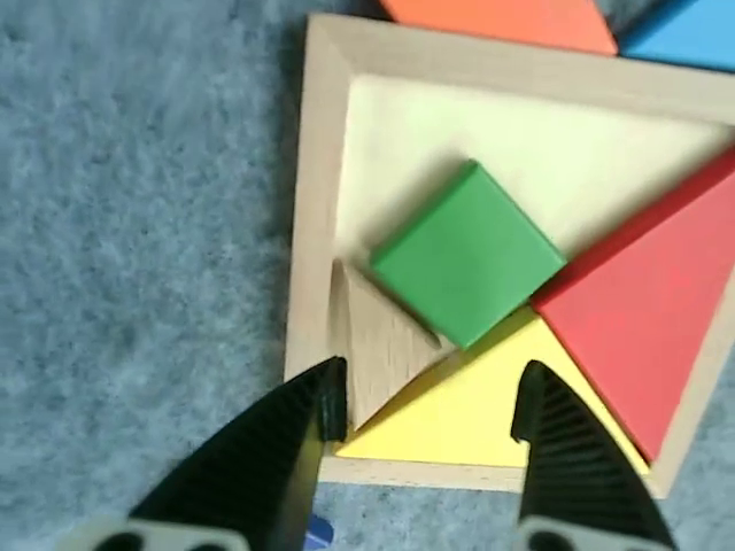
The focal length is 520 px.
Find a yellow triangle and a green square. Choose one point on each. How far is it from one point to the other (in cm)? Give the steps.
Yellow triangle: pixel (453, 416), depth ~ 14.4 cm
Green square: pixel (471, 258), depth ~ 12.6 cm
Gap in the image plane ~ 4.3 cm
Depth gap = 14.4 - 12.6 = 1.8 cm
Straight-line distance = sqrt(gap in the image plane**2 + depth gap**2) = sqrt(4.3**2 + 1.8**2) = 4.7 cm
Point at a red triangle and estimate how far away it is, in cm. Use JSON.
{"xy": [628, 309], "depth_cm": 13.5}
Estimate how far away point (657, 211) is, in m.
0.129
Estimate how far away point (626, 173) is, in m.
0.129
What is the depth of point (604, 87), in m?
0.114
